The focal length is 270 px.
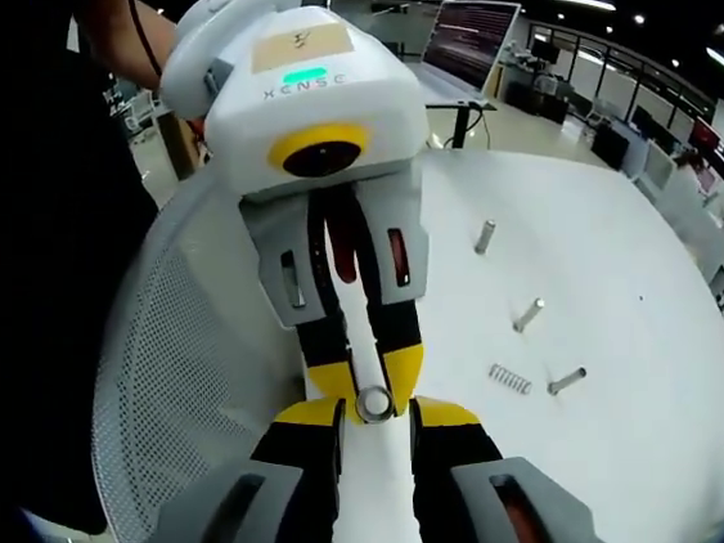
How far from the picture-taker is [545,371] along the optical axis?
250mm

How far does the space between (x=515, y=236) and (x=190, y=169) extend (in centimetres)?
247.2

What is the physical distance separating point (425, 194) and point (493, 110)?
0.269m

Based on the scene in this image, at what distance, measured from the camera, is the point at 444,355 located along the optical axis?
0.273 metres

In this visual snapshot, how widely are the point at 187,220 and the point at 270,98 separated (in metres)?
0.230

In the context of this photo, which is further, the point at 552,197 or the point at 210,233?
the point at 552,197

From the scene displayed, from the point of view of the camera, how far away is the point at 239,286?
28.6 centimetres

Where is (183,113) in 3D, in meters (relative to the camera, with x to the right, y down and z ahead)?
(-0.062, -0.054, 0.067)

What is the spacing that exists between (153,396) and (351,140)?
226mm

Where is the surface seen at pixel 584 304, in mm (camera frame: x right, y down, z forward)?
(332, 46, 305)

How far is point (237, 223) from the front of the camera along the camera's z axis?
294mm

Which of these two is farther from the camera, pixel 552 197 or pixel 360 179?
pixel 552 197

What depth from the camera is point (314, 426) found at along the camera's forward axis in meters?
0.080

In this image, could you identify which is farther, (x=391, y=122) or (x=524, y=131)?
(x=524, y=131)

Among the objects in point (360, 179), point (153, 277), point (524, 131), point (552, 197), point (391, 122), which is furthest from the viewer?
point (524, 131)

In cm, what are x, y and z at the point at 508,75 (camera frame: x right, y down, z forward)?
(244.9, -339.8, 323.7)

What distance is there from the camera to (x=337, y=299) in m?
0.133

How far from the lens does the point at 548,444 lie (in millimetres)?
195

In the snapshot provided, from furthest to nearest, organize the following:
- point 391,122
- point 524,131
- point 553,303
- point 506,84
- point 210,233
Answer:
point 506,84, point 524,131, point 553,303, point 210,233, point 391,122

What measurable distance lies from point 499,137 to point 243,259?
3182mm

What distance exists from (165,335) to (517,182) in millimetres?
652

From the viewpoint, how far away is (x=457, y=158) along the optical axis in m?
0.551

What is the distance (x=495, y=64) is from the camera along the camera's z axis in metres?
0.355
